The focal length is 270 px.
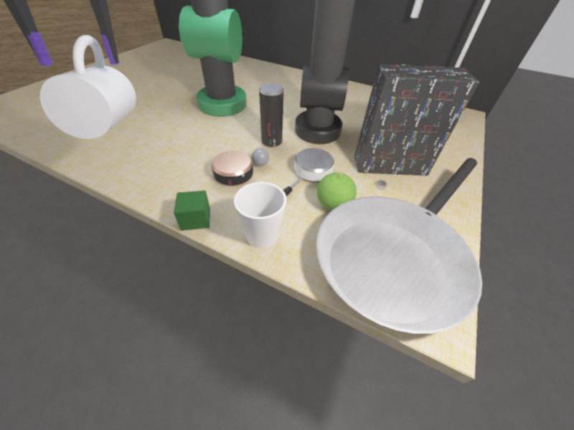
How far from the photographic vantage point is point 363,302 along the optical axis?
395 millimetres

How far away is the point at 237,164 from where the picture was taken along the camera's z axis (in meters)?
0.552

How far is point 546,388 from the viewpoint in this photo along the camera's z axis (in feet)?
3.602

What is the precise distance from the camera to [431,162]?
22.64 inches

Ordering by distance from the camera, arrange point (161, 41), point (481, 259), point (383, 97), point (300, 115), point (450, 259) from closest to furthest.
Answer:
point (450, 259) < point (383, 97) < point (300, 115) < point (161, 41) < point (481, 259)

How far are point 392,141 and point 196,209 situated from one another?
1.305ft

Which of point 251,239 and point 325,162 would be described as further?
point 325,162

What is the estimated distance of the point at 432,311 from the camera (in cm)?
39.0

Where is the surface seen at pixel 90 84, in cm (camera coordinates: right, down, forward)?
(-22.0, -14.6, 30.2)

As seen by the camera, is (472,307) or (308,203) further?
(308,203)

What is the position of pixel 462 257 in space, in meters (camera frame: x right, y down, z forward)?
(0.273, 0.067, 0.420)

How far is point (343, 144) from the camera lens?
677mm

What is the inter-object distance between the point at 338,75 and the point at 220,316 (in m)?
1.104

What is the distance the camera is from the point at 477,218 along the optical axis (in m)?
0.522

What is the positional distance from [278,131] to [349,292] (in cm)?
39.7

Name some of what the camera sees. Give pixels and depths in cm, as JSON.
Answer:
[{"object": "mug", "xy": [87, 95], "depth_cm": 30.7}, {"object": "can", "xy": [271, 114], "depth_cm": 58.8}, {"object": "box", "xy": [411, 117], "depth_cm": 50.2}]

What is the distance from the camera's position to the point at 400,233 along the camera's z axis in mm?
484

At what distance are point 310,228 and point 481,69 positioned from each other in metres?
0.716
